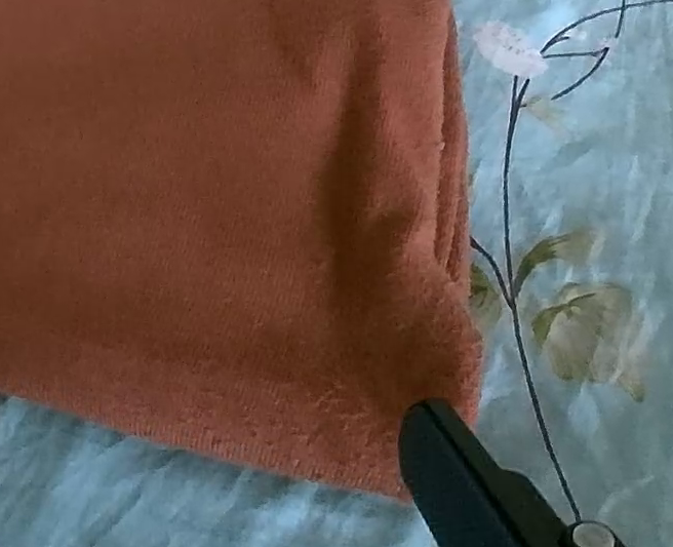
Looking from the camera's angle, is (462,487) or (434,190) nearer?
(462,487)

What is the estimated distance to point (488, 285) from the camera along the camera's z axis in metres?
0.19

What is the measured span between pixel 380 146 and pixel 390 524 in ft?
0.33

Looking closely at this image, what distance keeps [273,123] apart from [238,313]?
0.06 m

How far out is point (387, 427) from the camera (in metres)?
0.15

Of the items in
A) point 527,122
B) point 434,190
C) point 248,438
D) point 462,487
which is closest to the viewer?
point 462,487

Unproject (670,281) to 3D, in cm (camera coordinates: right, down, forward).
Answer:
(11.0, 0.5, 18.4)

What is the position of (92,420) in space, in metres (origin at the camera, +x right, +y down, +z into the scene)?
(-0.060, 0.039, 0.150)

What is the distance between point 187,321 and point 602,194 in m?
0.15

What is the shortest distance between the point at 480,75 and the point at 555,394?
0.12m

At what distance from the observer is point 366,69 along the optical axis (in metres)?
0.17

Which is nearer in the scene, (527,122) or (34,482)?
(34,482)

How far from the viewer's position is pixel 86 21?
19.6 cm

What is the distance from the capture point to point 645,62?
0.797 ft

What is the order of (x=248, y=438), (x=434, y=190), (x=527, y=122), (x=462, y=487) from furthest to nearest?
(x=527, y=122) > (x=434, y=190) > (x=248, y=438) > (x=462, y=487)

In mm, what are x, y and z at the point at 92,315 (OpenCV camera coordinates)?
(-63, 12, 156)

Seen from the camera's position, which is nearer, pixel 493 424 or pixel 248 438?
pixel 248 438

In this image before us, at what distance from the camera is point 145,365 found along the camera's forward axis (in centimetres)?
15.2

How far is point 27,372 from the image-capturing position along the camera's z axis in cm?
15.0

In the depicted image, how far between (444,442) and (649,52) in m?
0.22

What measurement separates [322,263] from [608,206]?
0.352ft

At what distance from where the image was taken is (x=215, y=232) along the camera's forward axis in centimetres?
16.7

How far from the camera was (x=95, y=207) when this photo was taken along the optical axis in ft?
0.55
